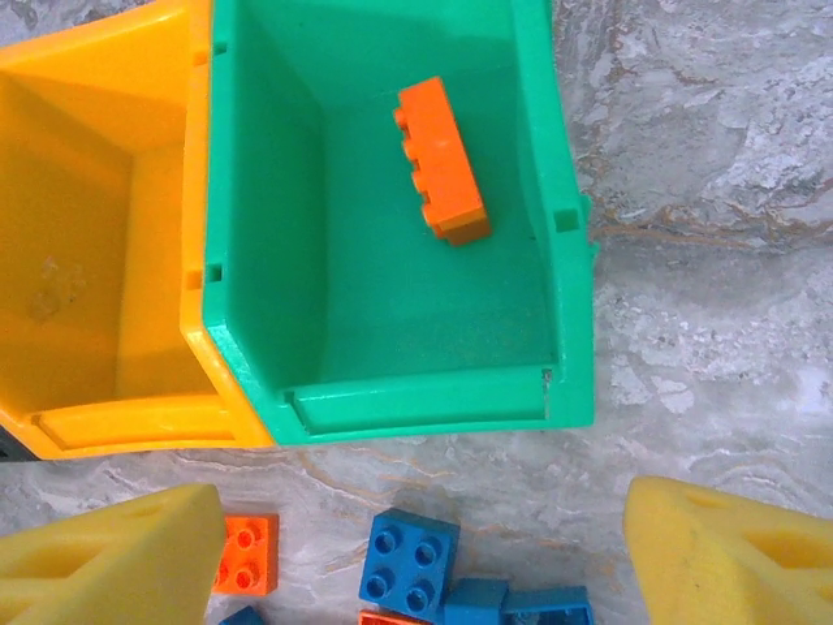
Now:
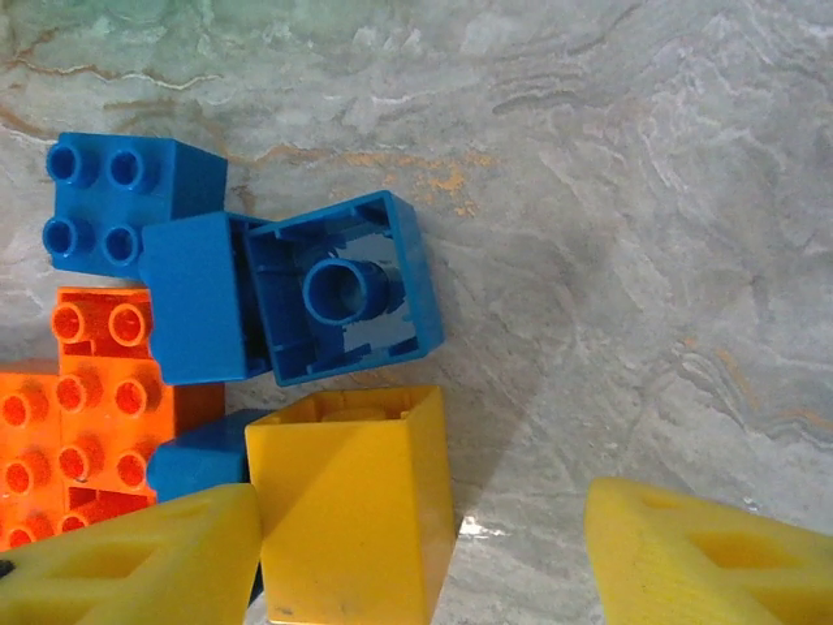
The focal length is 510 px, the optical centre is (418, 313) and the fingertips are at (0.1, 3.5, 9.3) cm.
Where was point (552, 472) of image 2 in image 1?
out of view
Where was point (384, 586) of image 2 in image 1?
out of view
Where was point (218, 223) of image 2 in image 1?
[494, 616]
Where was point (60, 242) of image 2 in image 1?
[375, 592]
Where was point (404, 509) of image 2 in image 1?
out of view
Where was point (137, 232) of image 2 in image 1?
[429, 597]
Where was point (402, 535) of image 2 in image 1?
out of view
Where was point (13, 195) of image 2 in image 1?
[307, 520]
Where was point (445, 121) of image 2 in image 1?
[603, 531]
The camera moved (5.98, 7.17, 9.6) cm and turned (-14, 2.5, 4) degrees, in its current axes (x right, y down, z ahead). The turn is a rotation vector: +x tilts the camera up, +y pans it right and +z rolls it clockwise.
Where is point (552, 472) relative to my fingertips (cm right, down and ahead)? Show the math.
In image 1: out of view, so can't triangulate
Estimated depth ≈ 11.3 cm
Right of the camera = (x - centre x) · depth / focal length = (552 - 418) · 11.3 / 510 = 3.0 cm
Down from the camera = (y - centre y) · depth / focal length = (472 - 313) · 11.3 / 510 = 3.5 cm
From the fingertips = (right, down, depth) - fingertips = (3.0, 3.5, 11.3) - (0.1, 3.5, 9.3) = (2.9, 0.0, 2.0) cm
Would the fingertips close on that exact spot? no
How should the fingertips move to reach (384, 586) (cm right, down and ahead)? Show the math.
In image 1: out of view, so can't triangulate
Estimated depth ≈ 9.0 cm
Right of the camera = (x - centre x) · depth / focal length = (384 - 418) · 9.0 / 510 = -0.6 cm
Down from the camera = (y - centre y) · depth / focal length = (586 - 313) · 9.0 / 510 = 4.8 cm
From the fingertips = (right, down, depth) - fingertips = (-0.6, 4.8, 9.0) - (0.1, 3.5, 9.3) = (-0.7, 1.3, -0.3) cm
Would the fingertips close on that exact spot? maybe
